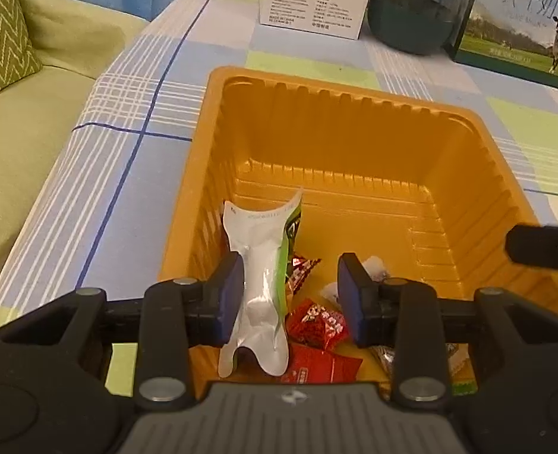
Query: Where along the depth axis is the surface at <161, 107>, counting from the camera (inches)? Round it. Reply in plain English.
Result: From the lens, the surface at <161, 107> is about 14 inches away.
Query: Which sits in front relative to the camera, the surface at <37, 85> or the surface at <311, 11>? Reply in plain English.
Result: Of the surface at <311, 11> and the surface at <37, 85>, the one nearer the lens is the surface at <311, 11>.
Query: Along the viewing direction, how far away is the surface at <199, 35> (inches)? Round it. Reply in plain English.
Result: The distance from the camera to the surface at <199, 35> comes out to 19 inches.
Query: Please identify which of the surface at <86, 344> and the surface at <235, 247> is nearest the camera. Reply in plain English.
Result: In the comparison between the surface at <86, 344> and the surface at <235, 247>, the closer to the camera is the surface at <86, 344>.
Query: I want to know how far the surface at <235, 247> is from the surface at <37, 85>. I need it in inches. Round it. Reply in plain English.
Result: The straight-line distance between the surface at <235, 247> and the surface at <37, 85> is 36 inches.
